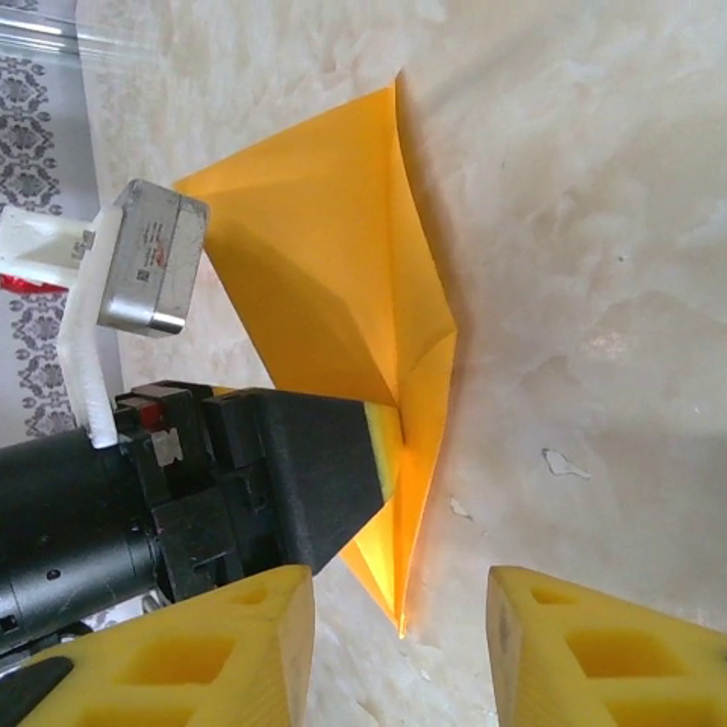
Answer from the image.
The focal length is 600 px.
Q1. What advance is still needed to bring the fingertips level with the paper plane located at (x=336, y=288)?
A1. About 141 mm.

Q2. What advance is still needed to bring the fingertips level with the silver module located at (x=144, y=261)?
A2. About 103 mm.

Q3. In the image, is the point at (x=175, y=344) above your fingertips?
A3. Yes.

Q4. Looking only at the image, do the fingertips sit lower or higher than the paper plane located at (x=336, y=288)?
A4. Lower.

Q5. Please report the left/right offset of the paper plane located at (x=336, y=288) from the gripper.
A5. Left by 22 mm.

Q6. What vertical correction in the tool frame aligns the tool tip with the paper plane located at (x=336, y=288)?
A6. Up by 4 mm.

